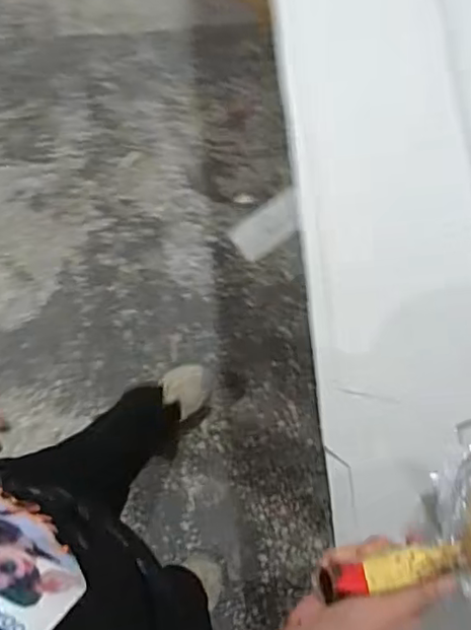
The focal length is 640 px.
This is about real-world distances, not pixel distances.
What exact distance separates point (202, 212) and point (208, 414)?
19.28 inches

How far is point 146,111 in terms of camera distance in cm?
167.7

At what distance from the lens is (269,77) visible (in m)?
1.64

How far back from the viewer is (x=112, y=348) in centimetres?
147.4

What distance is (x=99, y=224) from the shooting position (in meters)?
1.58

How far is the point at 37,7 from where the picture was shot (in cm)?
181.3

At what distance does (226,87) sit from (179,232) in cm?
40.3

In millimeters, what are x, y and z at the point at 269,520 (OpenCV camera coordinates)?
(75, 441, 1321)

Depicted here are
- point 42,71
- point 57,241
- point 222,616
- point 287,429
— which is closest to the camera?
point 222,616

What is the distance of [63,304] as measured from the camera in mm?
1508

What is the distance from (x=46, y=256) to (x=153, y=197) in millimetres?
287

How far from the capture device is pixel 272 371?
1397mm

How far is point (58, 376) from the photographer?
4.792 ft

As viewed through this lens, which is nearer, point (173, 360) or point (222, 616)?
point (222, 616)

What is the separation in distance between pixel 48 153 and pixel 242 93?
1.635 ft

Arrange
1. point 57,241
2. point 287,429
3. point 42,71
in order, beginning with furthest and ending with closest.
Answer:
point 42,71, point 57,241, point 287,429

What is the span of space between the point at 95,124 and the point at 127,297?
471 mm

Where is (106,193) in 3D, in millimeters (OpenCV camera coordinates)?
(-302, -285, 1607)

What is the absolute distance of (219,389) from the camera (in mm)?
1400

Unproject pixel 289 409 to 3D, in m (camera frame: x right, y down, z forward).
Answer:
(0.120, 0.209, 1.377)

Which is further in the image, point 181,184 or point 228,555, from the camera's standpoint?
point 181,184

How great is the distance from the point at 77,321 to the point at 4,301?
6.71 inches
